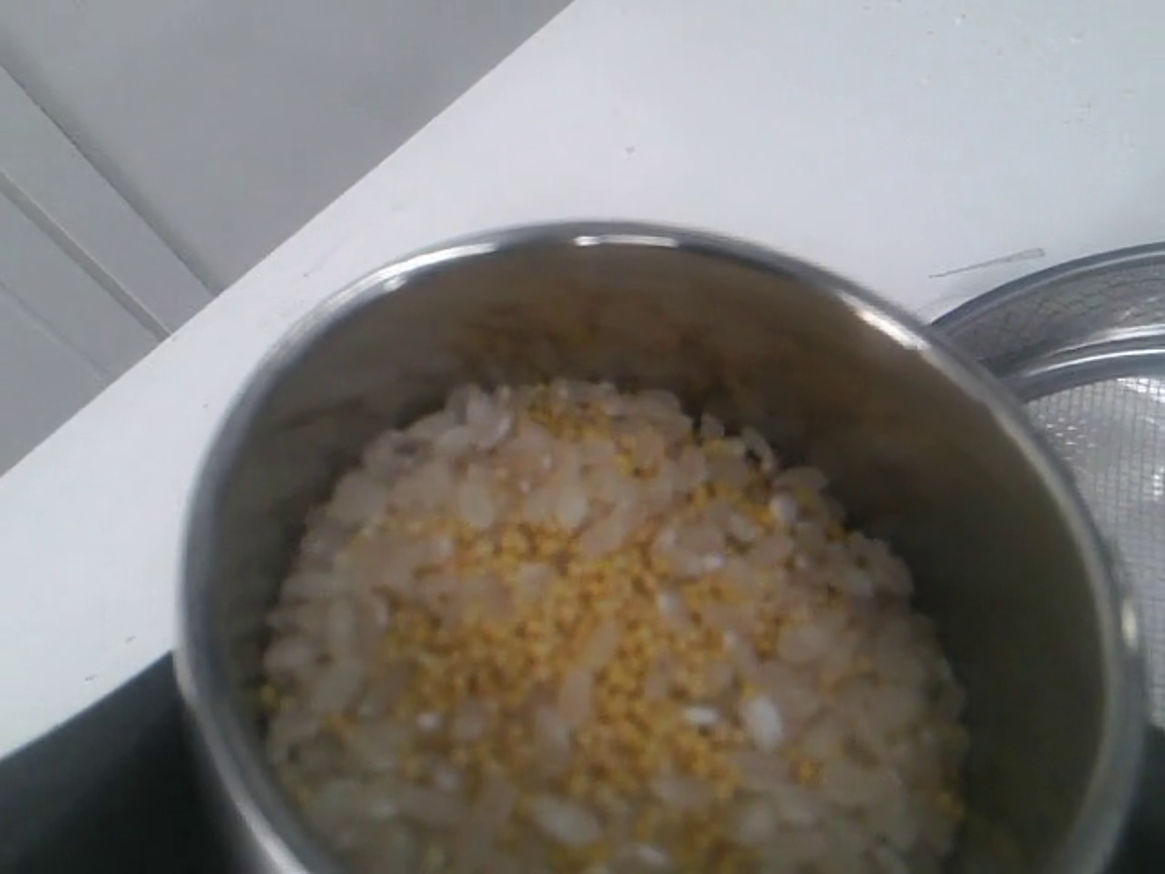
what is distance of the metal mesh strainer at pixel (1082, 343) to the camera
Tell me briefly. About 25.7 cm.
